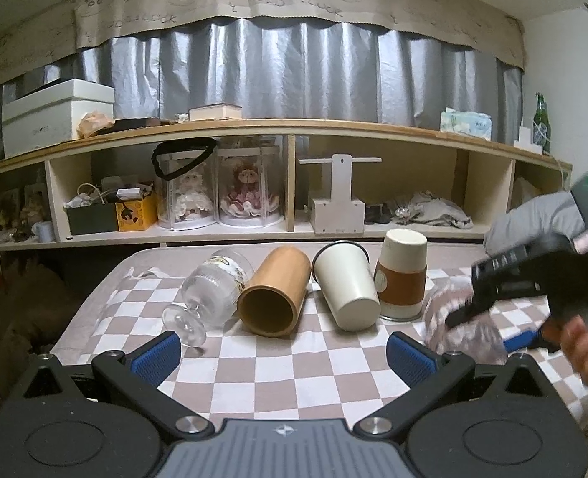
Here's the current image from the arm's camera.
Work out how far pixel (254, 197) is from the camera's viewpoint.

84.0cm

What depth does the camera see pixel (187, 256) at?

69.5cm

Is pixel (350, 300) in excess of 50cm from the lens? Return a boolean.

false

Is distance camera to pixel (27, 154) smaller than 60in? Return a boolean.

true

